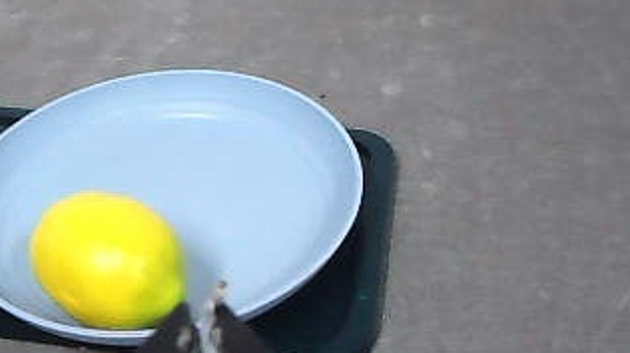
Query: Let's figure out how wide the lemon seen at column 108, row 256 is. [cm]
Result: 6.5
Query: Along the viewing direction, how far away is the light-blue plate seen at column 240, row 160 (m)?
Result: 0.478
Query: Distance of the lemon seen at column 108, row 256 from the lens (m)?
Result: 0.366
